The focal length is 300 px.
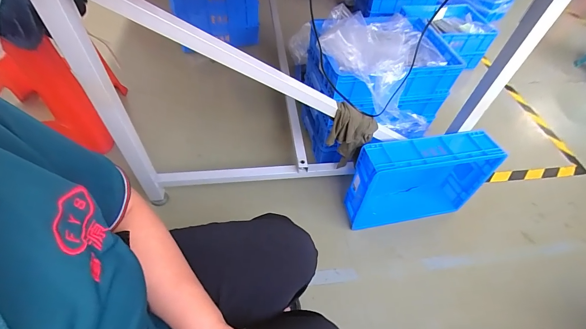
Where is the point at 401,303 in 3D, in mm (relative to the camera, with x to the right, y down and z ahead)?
(305, 391, 837)

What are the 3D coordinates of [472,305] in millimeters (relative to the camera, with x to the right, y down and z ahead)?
(513, 405, 856)

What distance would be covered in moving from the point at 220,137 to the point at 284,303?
85.5 centimetres

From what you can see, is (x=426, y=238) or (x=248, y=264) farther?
(x=426, y=238)

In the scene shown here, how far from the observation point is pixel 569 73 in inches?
63.78

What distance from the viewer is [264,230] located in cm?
47.3

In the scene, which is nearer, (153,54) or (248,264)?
(248,264)

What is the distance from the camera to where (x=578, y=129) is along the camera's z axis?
4.747 feet

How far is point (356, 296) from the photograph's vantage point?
85.2 centimetres

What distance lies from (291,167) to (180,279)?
0.615 m

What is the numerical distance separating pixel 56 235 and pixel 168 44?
4.747 ft

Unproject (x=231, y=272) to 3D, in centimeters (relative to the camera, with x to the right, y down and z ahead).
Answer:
(-9.0, 15.8, 43.8)

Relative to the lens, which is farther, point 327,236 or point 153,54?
point 153,54

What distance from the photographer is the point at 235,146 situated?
1.194 m

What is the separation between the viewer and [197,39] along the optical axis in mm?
561

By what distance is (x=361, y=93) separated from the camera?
854 mm

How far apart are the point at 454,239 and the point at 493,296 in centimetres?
18.3

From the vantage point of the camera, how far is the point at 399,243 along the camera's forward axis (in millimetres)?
953

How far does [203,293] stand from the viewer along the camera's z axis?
1.210 ft

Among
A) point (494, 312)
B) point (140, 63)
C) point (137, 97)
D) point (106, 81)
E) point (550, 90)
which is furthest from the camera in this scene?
point (550, 90)

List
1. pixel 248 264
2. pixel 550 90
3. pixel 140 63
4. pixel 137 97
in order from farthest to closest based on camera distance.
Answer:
pixel 550 90 → pixel 140 63 → pixel 137 97 → pixel 248 264

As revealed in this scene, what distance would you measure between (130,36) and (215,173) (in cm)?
95.0

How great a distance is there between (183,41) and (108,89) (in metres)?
0.215
